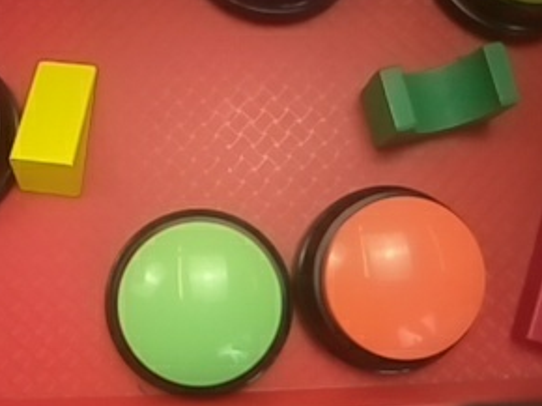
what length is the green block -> About 69 mm.
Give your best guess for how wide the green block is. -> About 29 mm.
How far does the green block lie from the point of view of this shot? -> About 291 mm.
